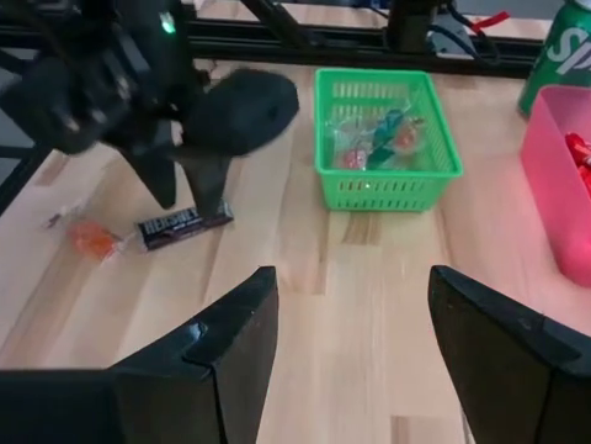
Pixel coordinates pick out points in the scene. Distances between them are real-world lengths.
the spot at pixel (42, 73) ↔ the spot at pixel (253, 289) distance: 17.9 cm
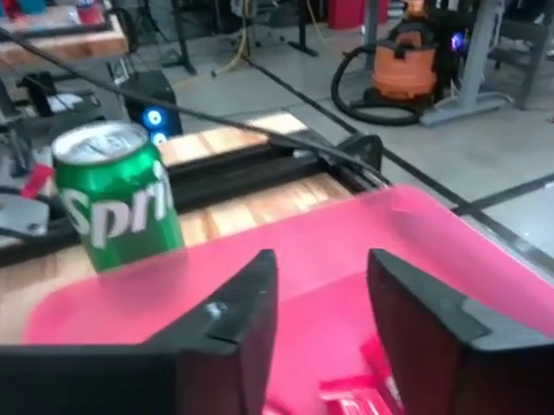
the spot at pixel (77, 225) ↔ the spot at pixel (188, 80) distance: 357.9 cm
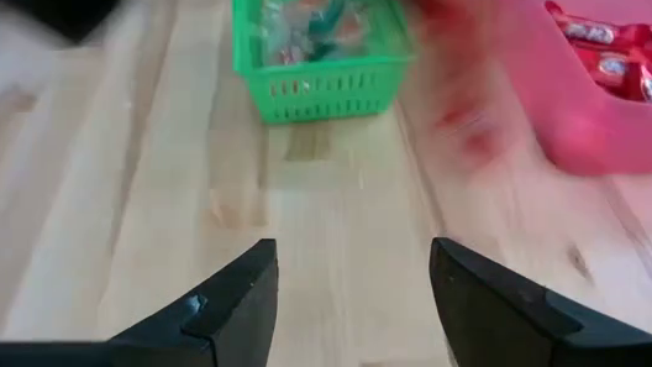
the spot at pixel (215, 163) ↔ the spot at pixel (489, 152) distance: 18.3 cm
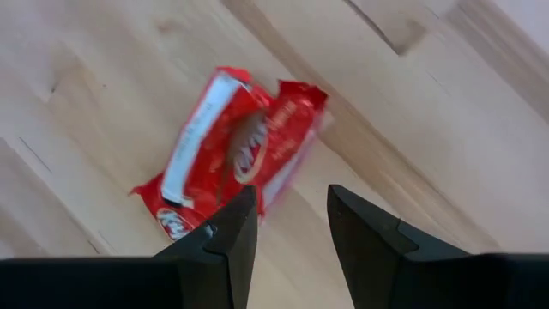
the spot at pixel (387, 272) ↔ the spot at pixel (272, 181) distance: 8.3 cm
